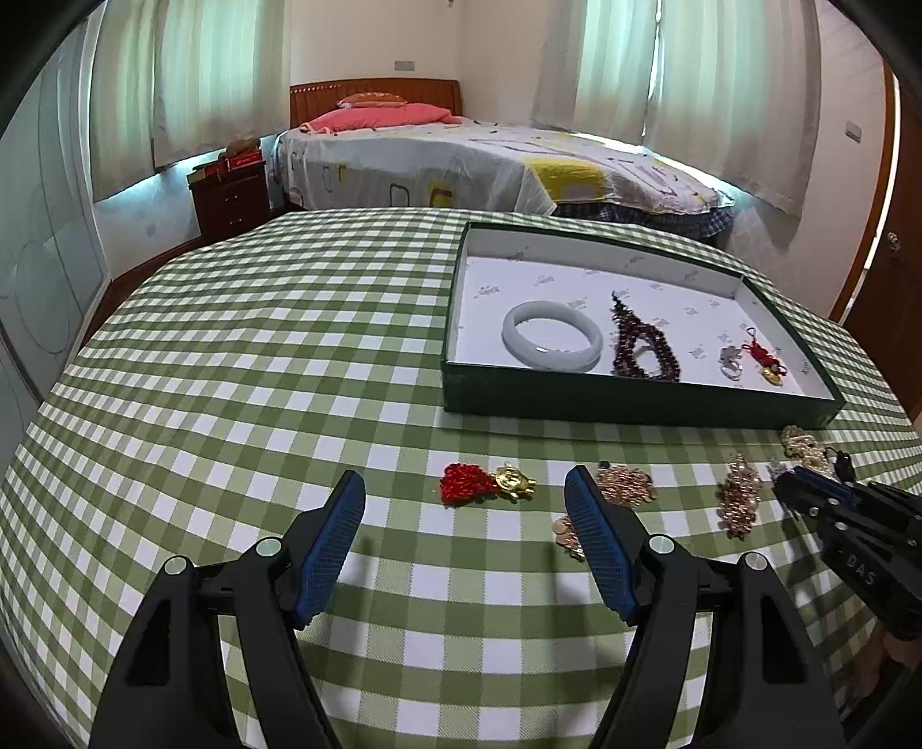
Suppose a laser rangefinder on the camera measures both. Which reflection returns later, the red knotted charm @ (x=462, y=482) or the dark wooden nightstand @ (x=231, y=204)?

The dark wooden nightstand

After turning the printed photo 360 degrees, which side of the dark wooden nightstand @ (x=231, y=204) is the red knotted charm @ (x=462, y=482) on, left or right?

Right

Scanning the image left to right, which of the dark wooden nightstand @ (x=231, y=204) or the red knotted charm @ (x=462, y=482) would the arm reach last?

The red knotted charm

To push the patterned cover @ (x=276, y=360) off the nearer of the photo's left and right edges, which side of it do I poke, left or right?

Right

